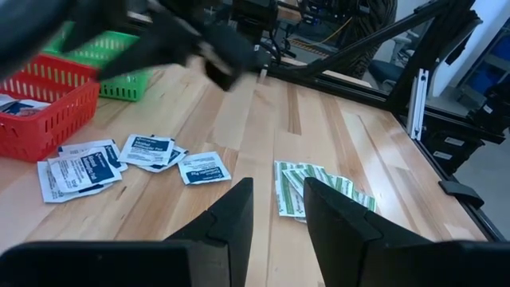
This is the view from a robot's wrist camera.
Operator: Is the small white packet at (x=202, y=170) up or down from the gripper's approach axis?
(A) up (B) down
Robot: (B) down
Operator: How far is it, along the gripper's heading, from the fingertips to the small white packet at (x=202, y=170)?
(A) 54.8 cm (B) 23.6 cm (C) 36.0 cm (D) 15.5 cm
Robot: (D) 15.5 cm
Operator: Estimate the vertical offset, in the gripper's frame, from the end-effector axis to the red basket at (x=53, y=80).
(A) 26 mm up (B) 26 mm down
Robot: (A) 26 mm up
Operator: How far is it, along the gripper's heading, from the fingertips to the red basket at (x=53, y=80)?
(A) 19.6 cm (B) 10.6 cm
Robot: (A) 19.6 cm
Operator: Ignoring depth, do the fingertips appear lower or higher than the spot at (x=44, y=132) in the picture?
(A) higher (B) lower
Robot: (B) lower
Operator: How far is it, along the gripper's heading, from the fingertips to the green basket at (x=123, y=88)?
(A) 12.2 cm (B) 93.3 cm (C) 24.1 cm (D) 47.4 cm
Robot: (C) 24.1 cm
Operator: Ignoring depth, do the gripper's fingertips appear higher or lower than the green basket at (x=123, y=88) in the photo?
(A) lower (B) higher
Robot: (A) lower
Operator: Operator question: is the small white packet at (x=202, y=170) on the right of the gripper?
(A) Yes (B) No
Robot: (B) No
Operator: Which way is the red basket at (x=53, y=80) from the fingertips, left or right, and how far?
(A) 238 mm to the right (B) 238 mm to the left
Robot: (B) 238 mm to the left
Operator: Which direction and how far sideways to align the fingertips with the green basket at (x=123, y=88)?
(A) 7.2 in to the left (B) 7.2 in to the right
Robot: (A) 7.2 in to the left
